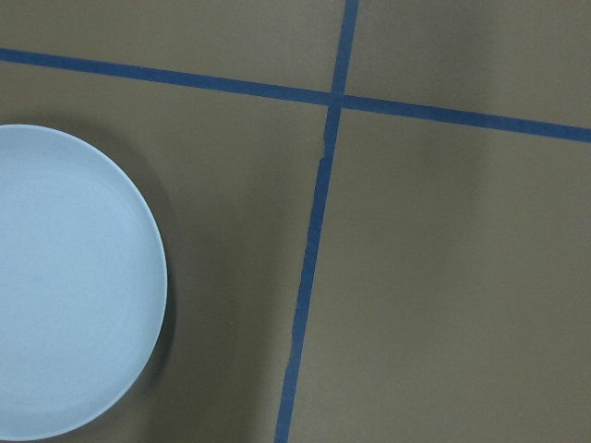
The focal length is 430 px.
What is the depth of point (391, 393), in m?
0.317
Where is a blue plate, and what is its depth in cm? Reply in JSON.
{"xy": [65, 278], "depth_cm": 33.1}
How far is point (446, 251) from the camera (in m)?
0.316
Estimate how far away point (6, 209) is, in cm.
33.0
